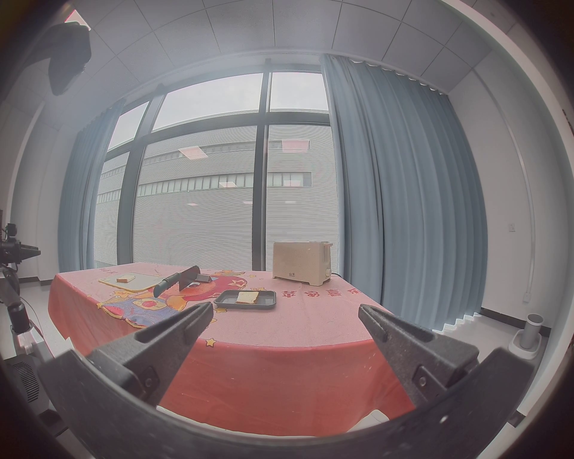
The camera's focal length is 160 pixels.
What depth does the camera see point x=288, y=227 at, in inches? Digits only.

46.2

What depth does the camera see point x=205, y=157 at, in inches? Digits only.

47.3

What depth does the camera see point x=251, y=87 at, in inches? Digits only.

47.7

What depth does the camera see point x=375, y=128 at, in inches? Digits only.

38.0

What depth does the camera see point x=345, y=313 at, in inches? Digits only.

12.7

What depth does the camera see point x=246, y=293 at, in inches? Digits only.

16.6

